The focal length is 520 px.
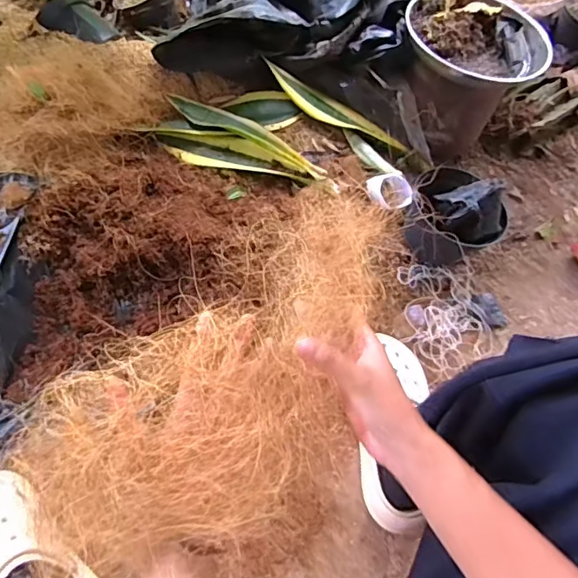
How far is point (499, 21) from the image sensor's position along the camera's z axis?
876mm

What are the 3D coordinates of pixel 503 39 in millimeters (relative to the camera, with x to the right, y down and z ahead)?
(376, -445, 874)

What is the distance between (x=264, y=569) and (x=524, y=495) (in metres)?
0.364

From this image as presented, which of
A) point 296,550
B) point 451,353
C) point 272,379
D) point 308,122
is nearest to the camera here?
point 272,379

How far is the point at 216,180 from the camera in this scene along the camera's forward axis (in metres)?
0.849

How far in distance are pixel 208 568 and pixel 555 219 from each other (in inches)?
35.73

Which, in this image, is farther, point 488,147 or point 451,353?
point 488,147

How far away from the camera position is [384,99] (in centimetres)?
96.1

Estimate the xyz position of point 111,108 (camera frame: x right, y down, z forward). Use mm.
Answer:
(-299, -306, 805)

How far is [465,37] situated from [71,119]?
0.684 meters

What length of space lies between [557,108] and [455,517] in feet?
3.231

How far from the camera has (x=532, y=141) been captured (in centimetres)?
108.7

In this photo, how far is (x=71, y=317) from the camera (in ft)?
2.511

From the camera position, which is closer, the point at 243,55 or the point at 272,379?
the point at 272,379

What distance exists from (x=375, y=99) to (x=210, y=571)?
0.841 meters

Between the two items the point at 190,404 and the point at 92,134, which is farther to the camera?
the point at 92,134

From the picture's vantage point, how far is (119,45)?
0.900 m

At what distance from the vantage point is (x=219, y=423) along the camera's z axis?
383 mm

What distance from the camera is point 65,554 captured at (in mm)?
616

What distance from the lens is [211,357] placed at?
0.397 metres

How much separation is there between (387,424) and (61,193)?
0.598m

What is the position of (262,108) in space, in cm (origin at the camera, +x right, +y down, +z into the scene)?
(-5.1, -34.3, 91.8)

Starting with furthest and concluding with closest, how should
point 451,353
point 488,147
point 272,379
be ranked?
point 488,147 > point 451,353 > point 272,379
